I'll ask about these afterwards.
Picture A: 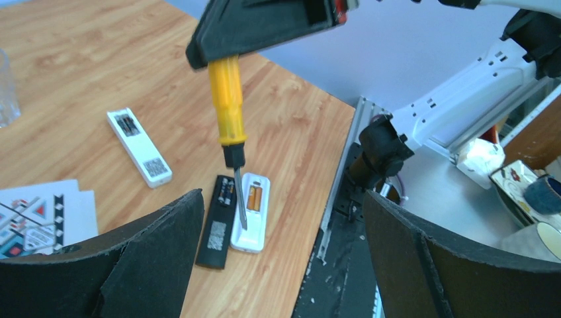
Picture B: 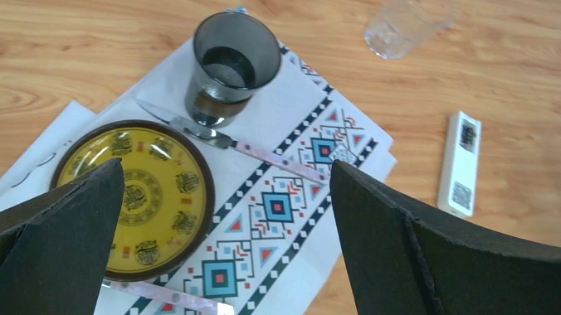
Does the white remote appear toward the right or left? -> right
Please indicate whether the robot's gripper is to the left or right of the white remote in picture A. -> right
